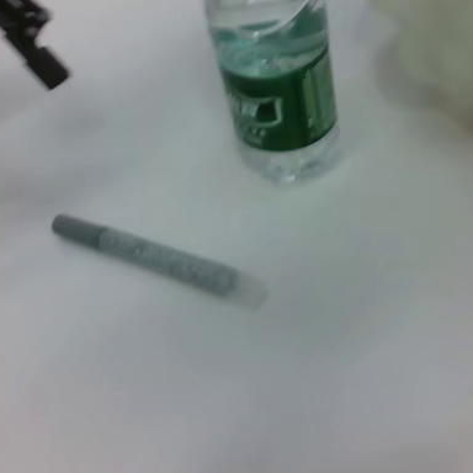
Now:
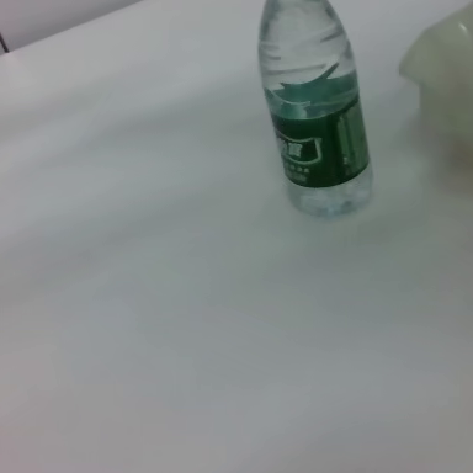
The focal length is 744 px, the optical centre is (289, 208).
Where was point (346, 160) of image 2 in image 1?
[311, 122]
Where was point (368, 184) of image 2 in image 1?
[336, 141]
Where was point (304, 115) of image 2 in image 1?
[263, 70]
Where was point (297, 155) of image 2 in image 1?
[252, 115]
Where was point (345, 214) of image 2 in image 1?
[308, 180]
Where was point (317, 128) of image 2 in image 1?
[278, 87]
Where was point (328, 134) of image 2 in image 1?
[291, 94]
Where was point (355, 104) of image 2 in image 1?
[324, 55]
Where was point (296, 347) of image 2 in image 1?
[255, 360]
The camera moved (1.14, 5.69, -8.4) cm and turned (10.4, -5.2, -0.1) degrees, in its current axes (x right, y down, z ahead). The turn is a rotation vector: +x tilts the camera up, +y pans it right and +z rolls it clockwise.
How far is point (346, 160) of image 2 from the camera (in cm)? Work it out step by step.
Same point in image 1: (311, 122)
Lens distortion: small
With the camera's turn undone = (311, 122) rotated by (-10.4, 5.2, 0.1) degrees = (379, 258)
Parallax in y = 258 - 160 = 98 px
Pixels from centre = 258 - 208 = 50 px
Depth = (focal length * move down - pixels from centre * move ahead) / parallax = (744 * 5.69 - 50 * (-8.4)) / 98 = (4233.36 - (-420)) / 98 = 4653.36 / 98 = 47.5 cm
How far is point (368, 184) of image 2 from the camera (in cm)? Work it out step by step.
Same point in image 1: (336, 141)
Lens distortion: small
With the camera's turn undone = (336, 141) rotated by (-10.4, 5.2, 0.1) degrees = (405, 277)
Parallax in y = 277 - 184 = 93 px
Pixels from centre = 277 - 208 = 69 px
Depth = (focal length * move down - pixels from centre * move ahead) / parallax = (744 * 5.69 - 69 * (-8.4)) / 93 = (4233.36 - (-579.6)) / 93 = 4812.96 / 93 = 51.8 cm
